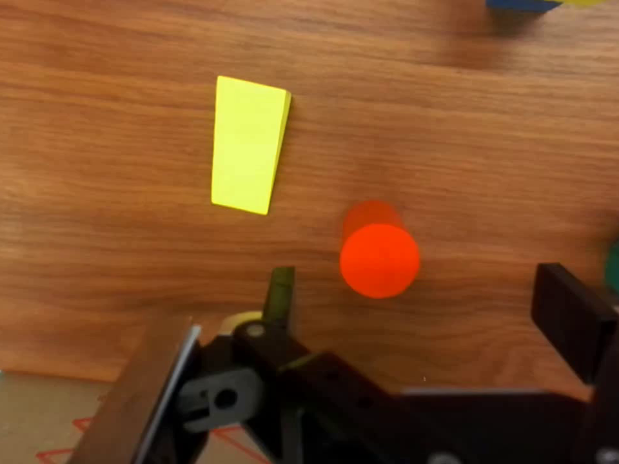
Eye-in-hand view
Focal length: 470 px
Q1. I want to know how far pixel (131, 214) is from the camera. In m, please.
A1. 0.259 m

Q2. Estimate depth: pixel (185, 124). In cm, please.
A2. 24.3 cm

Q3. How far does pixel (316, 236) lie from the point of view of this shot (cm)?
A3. 25.1 cm

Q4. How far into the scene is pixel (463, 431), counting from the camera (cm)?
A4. 8.3 cm

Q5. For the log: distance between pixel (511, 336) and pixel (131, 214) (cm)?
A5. 21.5 cm

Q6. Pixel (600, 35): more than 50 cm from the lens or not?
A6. No

